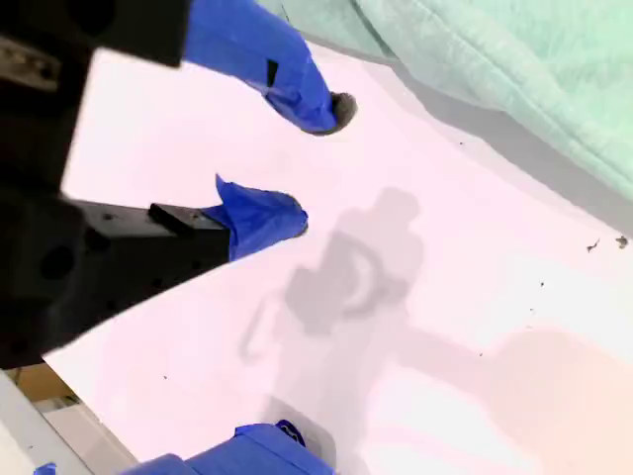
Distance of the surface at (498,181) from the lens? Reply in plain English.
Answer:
Relative to the camera, the surface at (498,181) sits at a depth of 148 millimeters.
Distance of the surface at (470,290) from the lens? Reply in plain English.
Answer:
Relative to the camera, the surface at (470,290) sits at a depth of 155 millimeters.
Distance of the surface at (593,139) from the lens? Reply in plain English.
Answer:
Relative to the camera, the surface at (593,139) sits at a depth of 129 millimeters.
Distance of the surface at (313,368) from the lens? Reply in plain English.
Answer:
Relative to the camera, the surface at (313,368) sits at a depth of 186 millimeters.
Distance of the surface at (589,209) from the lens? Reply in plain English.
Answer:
Relative to the camera, the surface at (589,209) sits at a depth of 137 millimeters.
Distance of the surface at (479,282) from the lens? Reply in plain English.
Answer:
Relative to the camera, the surface at (479,282) sits at a depth of 154 millimeters.
